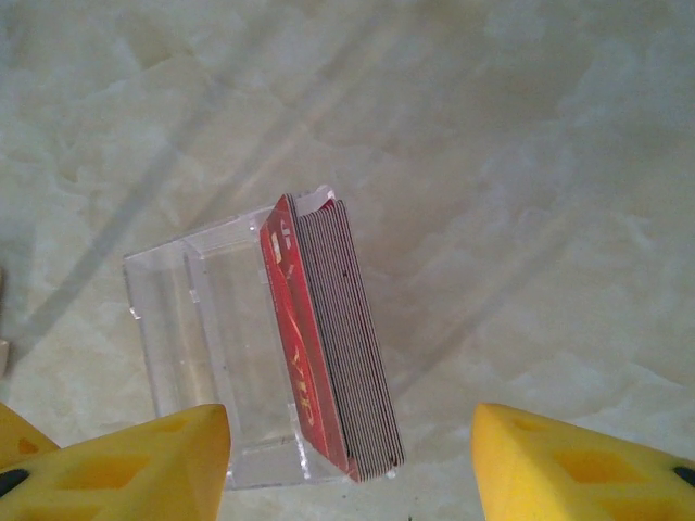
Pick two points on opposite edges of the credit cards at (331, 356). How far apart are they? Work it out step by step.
True size ≈ 9.0 cm
Opposite edges: (294, 196), (361, 481)
Apparent size = √((361 - 294)² + (481 - 196)²) = 293 px
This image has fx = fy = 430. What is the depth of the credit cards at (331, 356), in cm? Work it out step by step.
Depth = focal length × true size / apparent size = 430 × 9.0 / 293 = 13.2 cm
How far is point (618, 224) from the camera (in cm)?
19.2
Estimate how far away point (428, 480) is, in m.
0.200
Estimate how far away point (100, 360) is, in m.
0.232
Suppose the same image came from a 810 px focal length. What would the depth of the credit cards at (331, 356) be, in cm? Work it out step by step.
Depth = focal length × true size / apparent size = 810 × 9.0 / 293 = 24.9 cm
